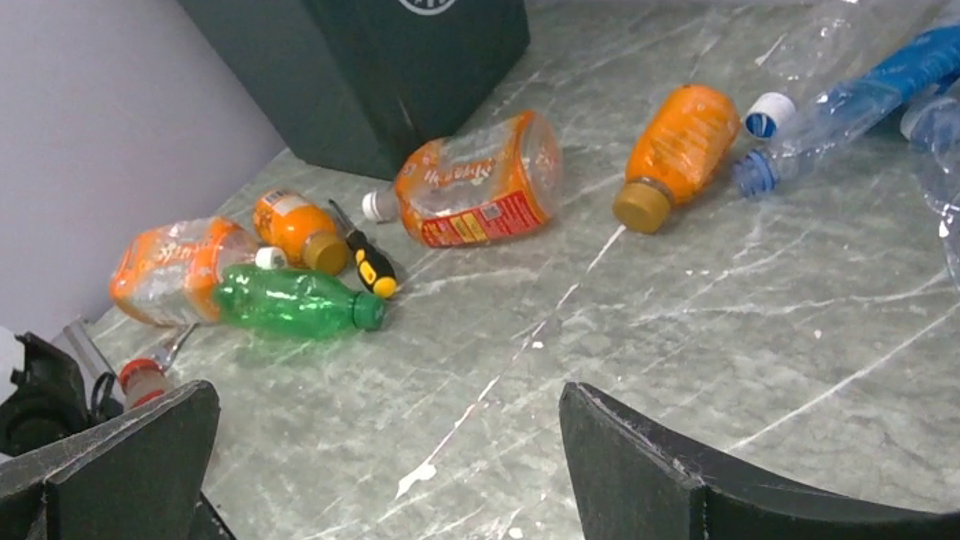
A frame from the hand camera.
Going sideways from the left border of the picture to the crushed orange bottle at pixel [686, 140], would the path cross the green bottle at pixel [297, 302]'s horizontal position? yes
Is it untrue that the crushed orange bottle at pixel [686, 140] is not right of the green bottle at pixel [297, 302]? yes
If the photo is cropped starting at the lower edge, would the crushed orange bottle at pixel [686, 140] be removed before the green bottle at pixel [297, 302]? no
